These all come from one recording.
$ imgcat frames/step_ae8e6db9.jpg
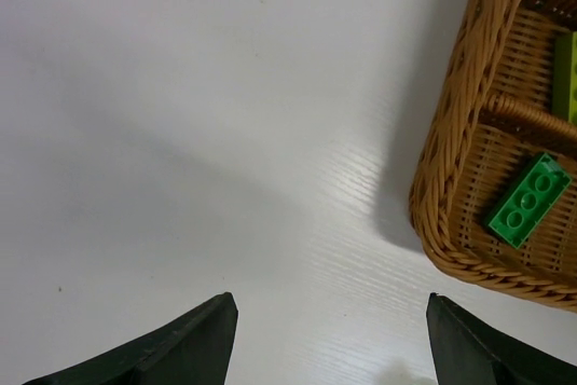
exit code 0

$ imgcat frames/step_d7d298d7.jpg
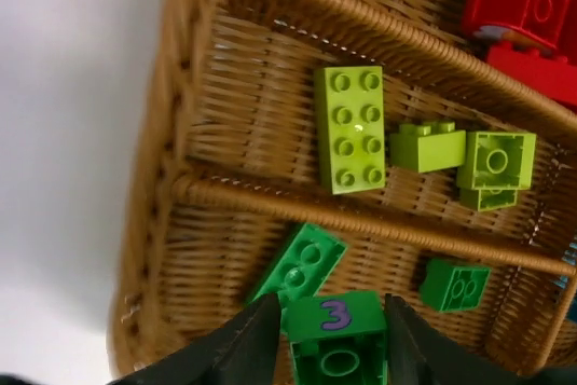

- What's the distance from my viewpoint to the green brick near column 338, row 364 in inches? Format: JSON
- {"value_in": 6}
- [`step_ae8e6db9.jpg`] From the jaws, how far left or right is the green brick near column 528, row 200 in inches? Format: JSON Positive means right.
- {"right_in": 5}
